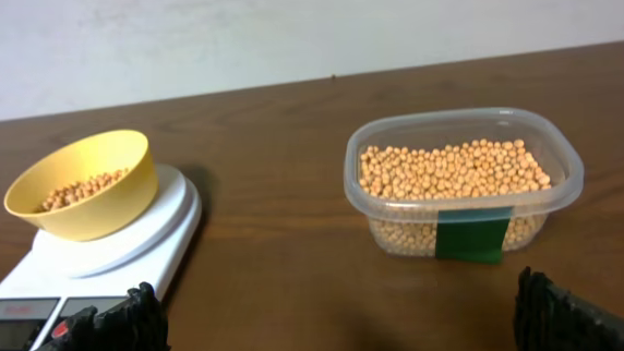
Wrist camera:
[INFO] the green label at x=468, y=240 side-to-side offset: right 0.096 metres
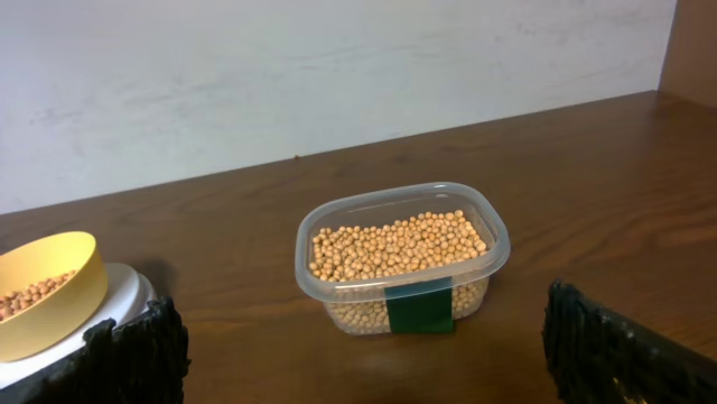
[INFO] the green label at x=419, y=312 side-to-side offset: right 0.046 metres
